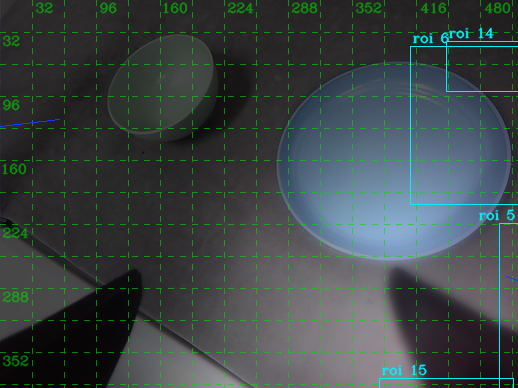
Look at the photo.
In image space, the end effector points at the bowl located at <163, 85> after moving up.
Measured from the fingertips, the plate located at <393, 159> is 26.4 cm away.
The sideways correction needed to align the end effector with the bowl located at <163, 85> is 13.1 cm left.
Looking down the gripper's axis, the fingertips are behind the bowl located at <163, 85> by 38.3 cm.
